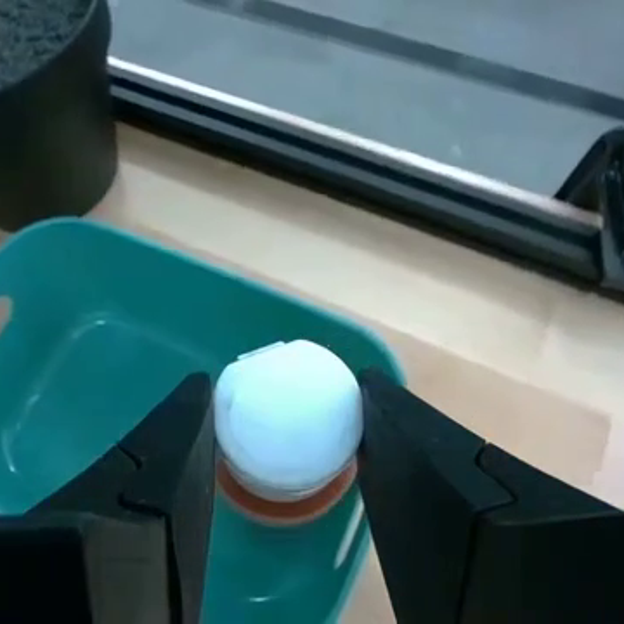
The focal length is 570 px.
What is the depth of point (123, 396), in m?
0.24
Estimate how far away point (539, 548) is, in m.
0.05
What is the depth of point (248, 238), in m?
0.27
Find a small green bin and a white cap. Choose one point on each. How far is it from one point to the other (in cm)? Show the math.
Small green bin: pixel (63, 389), depth ~ 24.2 cm
White cap: pixel (290, 415), depth ~ 9.5 cm
Offset across the image ~ 8.6 cm
Depth offset = 24.2 - 9.5 = 14.7 cm
Distance = sqrt(offset across the image**2 + depth offset**2) = sqrt(8.6**2 + 14.7**2) = 17.0 cm
